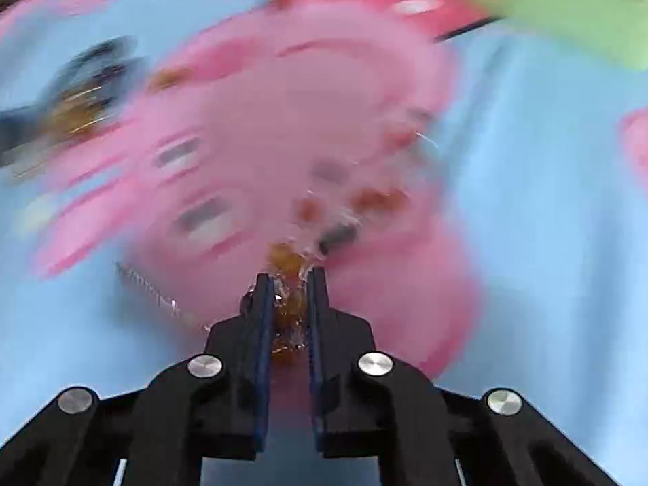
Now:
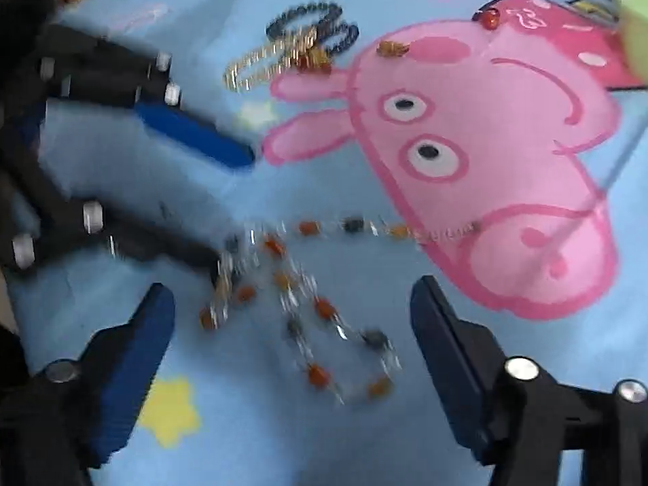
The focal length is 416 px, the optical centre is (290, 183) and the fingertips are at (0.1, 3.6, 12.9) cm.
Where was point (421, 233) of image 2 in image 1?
[205, 327]
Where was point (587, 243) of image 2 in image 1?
[431, 277]
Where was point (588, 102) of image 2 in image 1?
[414, 66]
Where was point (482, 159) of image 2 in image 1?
[276, 196]
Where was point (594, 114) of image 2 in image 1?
[423, 79]
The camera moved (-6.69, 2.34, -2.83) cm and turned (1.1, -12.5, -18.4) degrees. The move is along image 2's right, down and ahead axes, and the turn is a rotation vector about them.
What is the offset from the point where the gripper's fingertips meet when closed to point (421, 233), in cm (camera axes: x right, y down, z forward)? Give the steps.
Same point in image 1: (205, 327)
Lens distortion: small
Without the rotation = (205, 327) rotated by (-1.1, 12.5, 18.4) degrees = (254, 312)
Parallax in x = 254 - 421 = -167 px
Pixels from centre = 254 - 290 = -36 px
Depth = (focal length * move right - pixels from centre * move ahead) / parallax = (416 * (-6.69) - (-36) * (-2.83)) / (-167) = (-2783.04 - 101.88) / (-167) = -2884.92 / (-167) = 17.3 cm
Right of the camera: about 5.6 cm
Down from the camera: about 2.1 cm
Offset = (right, down, depth) - fingertips = (5.6, 2.1, 17.3) - (0.1, 3.6, 12.9) = (5.5, -1.5, 4.4) cm
Is that point where the fingertips would close? no
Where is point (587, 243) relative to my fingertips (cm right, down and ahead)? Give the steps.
Same point in image 1: (431, 277)
Lens distortion: noticeable, but triangulation still works here
Without the rotation = (431, 277) rotated by (-1.1, 12.5, 18.4) degrees = (497, 354)
Parallax in y = 354 - 243 = 111 px
Pixels from centre = 354 - 183 = 171 px
Depth = (focal length * move down - pixels from centre * move ahead) / parallax = (416 * 2.34 - 171 * (-2.83)) / 111 = (973.44 - (-483.93)) / 111 = 1457.37 / 111 = 13.1 cm
Right of the camera: about 11.6 cm
Down from the camera: about 2.3 cm
Offset = (right, down, depth) - fingertips = (11.6, 2.3, 13.1) - (0.1, 3.6, 12.9) = (11.5, -1.3, 0.2) cm
Is that point where the fingertips would close? no
